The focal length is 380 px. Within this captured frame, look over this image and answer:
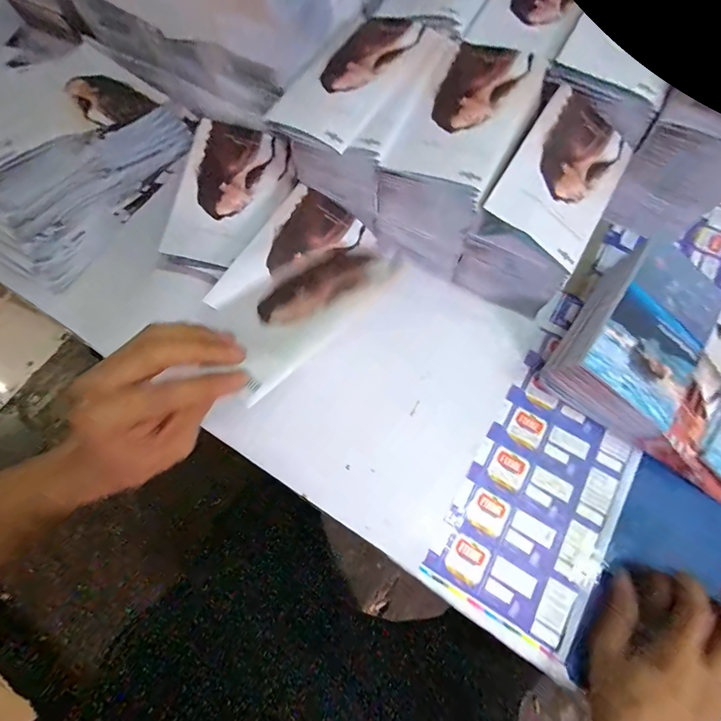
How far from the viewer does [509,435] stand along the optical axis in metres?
0.402

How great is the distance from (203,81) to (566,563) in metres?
0.687

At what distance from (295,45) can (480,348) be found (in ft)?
1.247

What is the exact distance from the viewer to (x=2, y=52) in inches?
20.34

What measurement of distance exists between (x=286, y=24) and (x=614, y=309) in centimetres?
42.8

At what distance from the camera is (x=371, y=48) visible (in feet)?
1.290

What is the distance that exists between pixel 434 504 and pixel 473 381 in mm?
137

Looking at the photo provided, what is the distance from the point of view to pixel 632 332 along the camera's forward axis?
0.357m

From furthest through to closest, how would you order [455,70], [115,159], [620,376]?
1. [115,159]
2. [455,70]
3. [620,376]

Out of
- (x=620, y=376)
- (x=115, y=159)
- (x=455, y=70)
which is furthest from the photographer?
(x=115, y=159)

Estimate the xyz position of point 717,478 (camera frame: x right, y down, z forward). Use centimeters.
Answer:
(34.4, 11.4, 36.7)

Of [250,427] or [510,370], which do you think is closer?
[250,427]

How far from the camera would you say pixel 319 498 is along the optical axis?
380mm

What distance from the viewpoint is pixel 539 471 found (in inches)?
15.28

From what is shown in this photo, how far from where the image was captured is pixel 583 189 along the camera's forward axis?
368 mm

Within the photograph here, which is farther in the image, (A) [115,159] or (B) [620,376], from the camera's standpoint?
(A) [115,159]

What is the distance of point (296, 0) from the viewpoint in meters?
0.376

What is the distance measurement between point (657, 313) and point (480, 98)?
0.268 meters

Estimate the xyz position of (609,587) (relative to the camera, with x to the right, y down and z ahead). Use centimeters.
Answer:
(22.5, 20.4, 34.3)

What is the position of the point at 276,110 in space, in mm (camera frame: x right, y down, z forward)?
(-86, -258, 392)

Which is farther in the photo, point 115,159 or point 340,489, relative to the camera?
point 115,159

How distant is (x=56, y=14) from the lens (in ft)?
1.701

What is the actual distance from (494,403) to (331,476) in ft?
0.629
